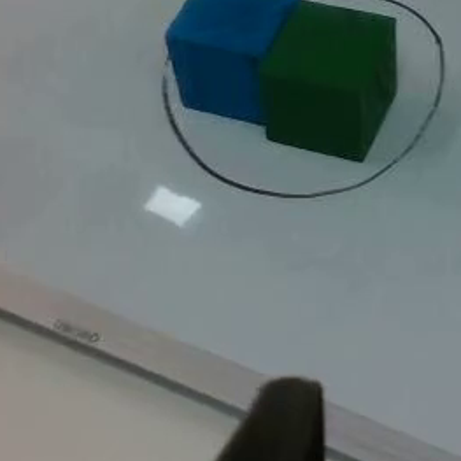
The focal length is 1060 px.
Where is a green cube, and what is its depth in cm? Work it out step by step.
Pixel: (326, 72)
Edges: (313, 150), (342, 7)
Size in pixels = √((342 - 313)² + (150 - 7)²) = 146 px
Real size ≈ 6.7 cm
Distance = focal length · real size / size in pixels = 1060 · 6.7 / 146 = 48.6 cm
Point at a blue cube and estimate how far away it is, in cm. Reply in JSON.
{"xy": [225, 28], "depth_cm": 48.1}
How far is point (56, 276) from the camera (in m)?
0.461
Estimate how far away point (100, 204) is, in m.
0.487
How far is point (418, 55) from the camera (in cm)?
54.0
